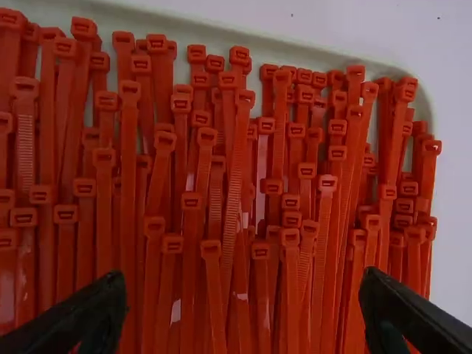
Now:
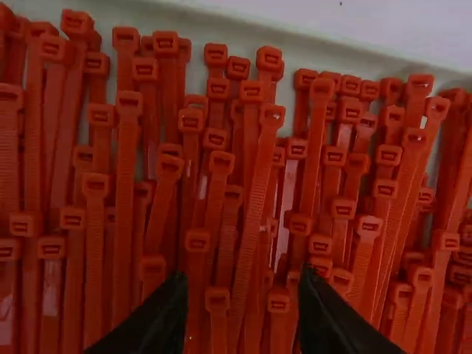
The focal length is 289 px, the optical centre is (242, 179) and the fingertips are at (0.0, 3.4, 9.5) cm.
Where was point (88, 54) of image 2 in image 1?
[93, 53]
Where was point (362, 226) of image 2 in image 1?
[322, 183]
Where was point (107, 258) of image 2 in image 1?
[114, 220]
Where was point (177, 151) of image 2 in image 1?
[170, 129]
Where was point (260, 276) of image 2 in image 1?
[244, 229]
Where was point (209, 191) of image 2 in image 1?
[198, 160]
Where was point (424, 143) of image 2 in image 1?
[363, 116]
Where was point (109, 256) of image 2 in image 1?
[116, 218]
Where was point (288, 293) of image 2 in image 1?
[268, 241]
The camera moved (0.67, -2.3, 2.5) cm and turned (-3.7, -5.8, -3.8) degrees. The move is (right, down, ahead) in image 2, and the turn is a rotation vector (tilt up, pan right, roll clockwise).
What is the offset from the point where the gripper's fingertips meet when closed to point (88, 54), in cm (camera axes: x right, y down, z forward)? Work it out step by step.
Same point in image 1: (93, 53)
Lens distortion: small
Corrected for the turn = (93, 53) rotated by (3.7, 5.8, 3.8) degrees = (133, 28)
Shift in x = 133 − 88 = 45 px
Pixels from centre = 133 − 242 = -109 px
Depth = (focal length × move right − pixels from centre × move ahead) ÷ shift = (289 × 0.67 − (-109) × 2.5) ÷ 45 = (193.63 − (-272.5)) ÷ 45 = 466.13 ÷ 45 = 10.4 cm
Right of the camera = (x − centre x) × depth ÷ focal length = (88 − 242) × 10.4 ÷ 289 = -5.5 cm
Down from the camera = (y − centre y) × depth ÷ focal length = (54 − 179) × 10.4 ÷ 289 = -4.5 cm
Offset = (right, down, depth) − fingertips = (-5.5, -4.5, 10.4) − (0.0, 3.4, 9.5) = (-5.5, -7.9, 0.9) cm
Between the fingers? no
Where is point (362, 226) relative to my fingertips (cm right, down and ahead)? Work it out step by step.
Same point in image 1: (322, 183)
Lens distortion: small
Corrected for the turn = (322, 183) rotated by (3.7, 5.8, 3.8) degrees = (355, 171)
Shift in y = 171 − 226 = -55 px
Pixels from centre = 171 − 179 = -8 px
Depth = (focal length × move down − pixels from centre × move ahead) ÷ shift = (289 × (-2.3) − (-8) × 2.5) ÷ (-55) = (-664.7 − (-20)) ÷ (-55) = -644.7 ÷ (-55) = 11.7 cm
Right of the camera = (x − centre x) × depth ÷ focal length = (362 − 242) × 11.7 ÷ 289 = 4.9 cm
Down from the camera = (y − centre y) × depth ÷ focal length = (226 − 179) × 11.7 ÷ 289 = 1.9 cm
Offset = (right, down, depth) − fingertips = (4.9, 1.9, 11.7) − (0.0, 3.4, 9.5) = (4.9, -1.5, 2.2) cm
Between the fingers? no
